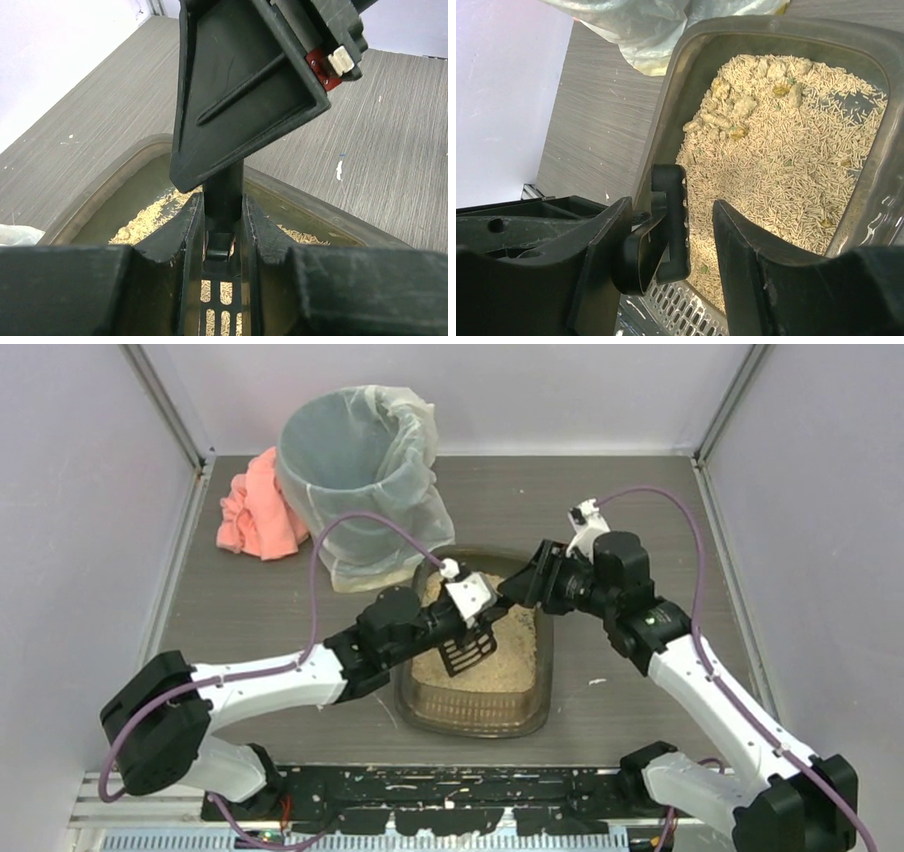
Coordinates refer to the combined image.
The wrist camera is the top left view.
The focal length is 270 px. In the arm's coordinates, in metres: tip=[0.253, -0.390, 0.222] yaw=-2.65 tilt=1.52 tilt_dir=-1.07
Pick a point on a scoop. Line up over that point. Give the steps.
Scoop: at (222, 189)
Going straight down, the gripper lands at: (220, 200)
Error right in the picture ~ 0.005 m
Error up in the picture ~ -0.006 m (as if seen from straight overhead; perspective puts the point's pixel above the landing spot)
Picture right, in the arm's axes = (cos(yaw), sin(yaw)) = (cos(-2.65), sin(-2.65)) = (-0.882, -0.472)
Picture up, in the arm's axes = (-sin(yaw), cos(yaw)) = (0.472, -0.882)
Move = error right * picture right + error up * picture up = 0.005 * (-0.882, -0.472) + (-0.006) * (0.472, -0.882) = (-0.007, 0.003) m
Goal = tip + move = (0.253, -0.390) + (-0.007, 0.003) = (0.246, -0.387) m
Distance to move = sqrt((-0.007)**2 + 0.003**2) = 0.008 m
Lined up before moving (within 0.02 m)? 0.008 < 0.02, so yes
